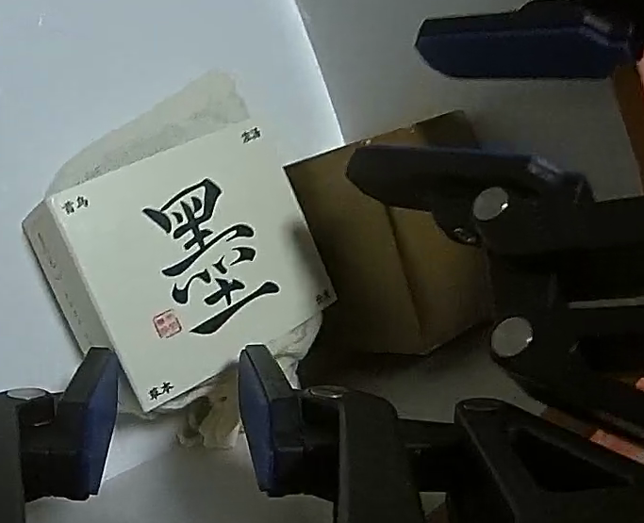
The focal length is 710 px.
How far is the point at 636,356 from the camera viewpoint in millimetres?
104

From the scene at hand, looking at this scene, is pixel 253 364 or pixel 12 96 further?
pixel 12 96

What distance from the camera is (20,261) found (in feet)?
0.55

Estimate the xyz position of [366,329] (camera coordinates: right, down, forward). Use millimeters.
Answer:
(12, 19, 194)

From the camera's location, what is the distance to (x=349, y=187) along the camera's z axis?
18.4 cm

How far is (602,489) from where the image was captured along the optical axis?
8.3 cm

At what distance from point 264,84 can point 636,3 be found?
122 millimetres

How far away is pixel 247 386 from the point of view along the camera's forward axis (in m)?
0.13

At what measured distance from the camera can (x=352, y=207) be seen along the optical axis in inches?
7.28

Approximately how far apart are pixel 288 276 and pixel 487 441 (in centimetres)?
10.0

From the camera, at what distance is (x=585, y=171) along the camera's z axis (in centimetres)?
17.5

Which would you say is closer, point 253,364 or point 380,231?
point 253,364

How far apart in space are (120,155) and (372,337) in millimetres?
84

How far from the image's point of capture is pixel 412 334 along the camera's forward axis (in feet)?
0.59

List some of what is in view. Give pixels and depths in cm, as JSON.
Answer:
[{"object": "brown cardboard box", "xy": [390, 245], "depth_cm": 17.9}, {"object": "black Chinese character", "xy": [184, 254], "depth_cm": 16.5}]

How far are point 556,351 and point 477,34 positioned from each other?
0.284 ft

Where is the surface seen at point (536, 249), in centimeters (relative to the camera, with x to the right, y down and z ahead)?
(3.7, -0.2, 11.8)
